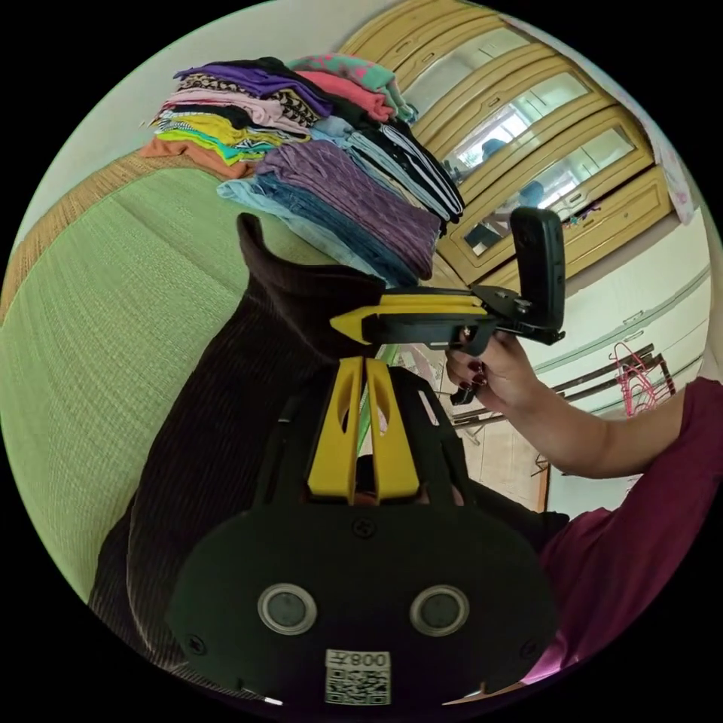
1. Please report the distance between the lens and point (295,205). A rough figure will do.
56 centimetres
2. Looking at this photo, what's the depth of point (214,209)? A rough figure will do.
49 centimetres
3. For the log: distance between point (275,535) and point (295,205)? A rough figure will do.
81 centimetres
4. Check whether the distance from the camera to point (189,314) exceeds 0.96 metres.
no
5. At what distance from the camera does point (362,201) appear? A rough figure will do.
62 centimetres
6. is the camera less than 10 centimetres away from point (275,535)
yes
